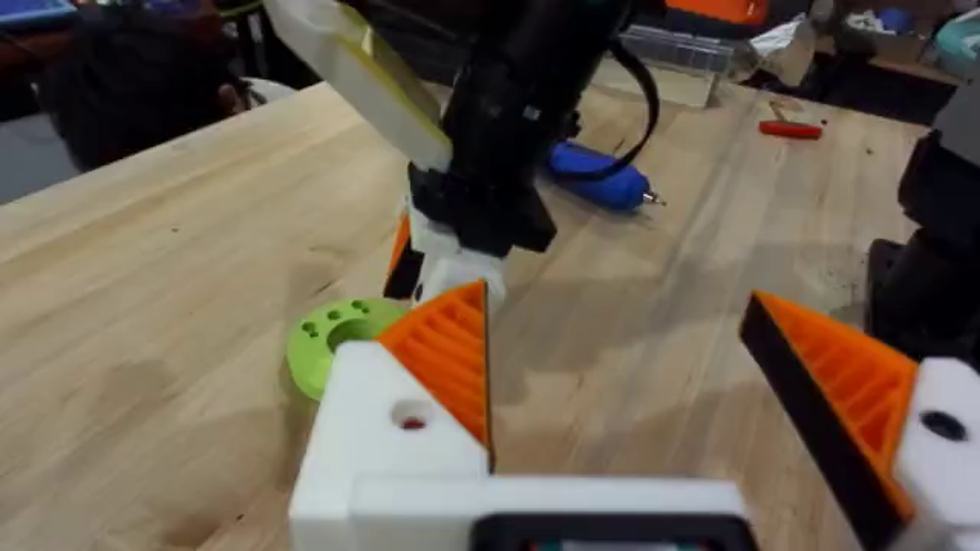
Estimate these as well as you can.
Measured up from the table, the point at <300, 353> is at 19 mm.
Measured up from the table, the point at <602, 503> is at 216 mm.
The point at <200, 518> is 0 mm above the table.
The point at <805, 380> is 192 mm above the table.
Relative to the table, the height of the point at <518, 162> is 165 mm.
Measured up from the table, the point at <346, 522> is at 207 mm.
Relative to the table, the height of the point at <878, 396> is 197 mm.
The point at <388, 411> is 204 mm above the table.
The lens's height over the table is 289 mm.
